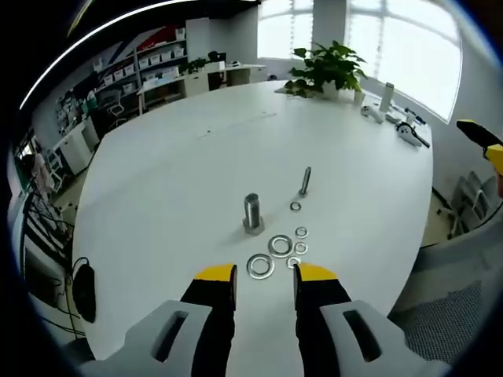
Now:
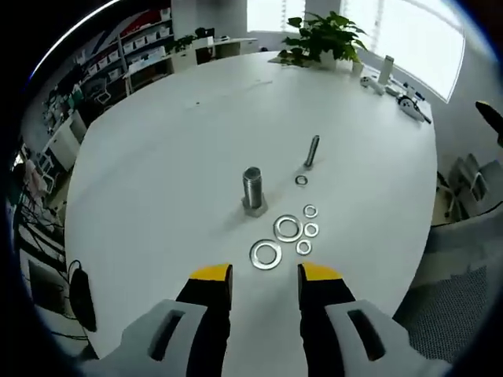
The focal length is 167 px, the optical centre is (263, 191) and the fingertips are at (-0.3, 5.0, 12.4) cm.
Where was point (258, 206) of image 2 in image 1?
[257, 226]
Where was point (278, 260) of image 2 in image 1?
[271, 272]
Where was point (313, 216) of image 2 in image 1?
[303, 237]
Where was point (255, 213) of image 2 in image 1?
[253, 231]
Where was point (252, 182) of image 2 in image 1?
[252, 206]
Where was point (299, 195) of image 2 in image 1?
[293, 219]
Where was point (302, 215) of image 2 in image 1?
[294, 236]
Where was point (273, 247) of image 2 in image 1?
[267, 261]
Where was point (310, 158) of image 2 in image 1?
[304, 187]
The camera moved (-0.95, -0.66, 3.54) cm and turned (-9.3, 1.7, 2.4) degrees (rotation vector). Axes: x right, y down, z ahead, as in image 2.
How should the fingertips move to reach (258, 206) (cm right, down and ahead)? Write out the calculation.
In image 1: (257, 226)
Lens distortion: small
With the camera's turn undone = (257, 226) rotated by (9.3, -1.7, -2.4) degrees = (253, 199)
Parallax in y = 199 - 206 = -7 px, too small to triangulate
Depth ≈ 19.7 cm
Right of the camera = (x - centre x) × depth / focal length = (258 - 263) × 19.7 / 167 = -0.6 cm
Down from the camera = (y - centre y) × depth / focal length = (206 - 191) × 19.7 / 167 = 1.8 cm
Offset = (right, down, depth) - fingertips = (-0.6, 1.8, 19.7) - (-0.3, 5.0, 12.4) = (-0.3, -3.2, 7.3) cm
Between the fingers? no
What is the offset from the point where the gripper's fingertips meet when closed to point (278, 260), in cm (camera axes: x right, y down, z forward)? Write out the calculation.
In image 1: (271, 272)
Lens distortion: too large to triangulate
Depth ≈ 17.6 cm
Right of the camera ≈ 1.7 cm
Down from the camera ≈ 7.7 cm
Offset = (right, down, depth) - fingertips = (1.7, 7.7, 17.6) - (-0.3, 5.0, 12.4) = (2.0, 2.7, 5.2) cm
Between the fingers? no
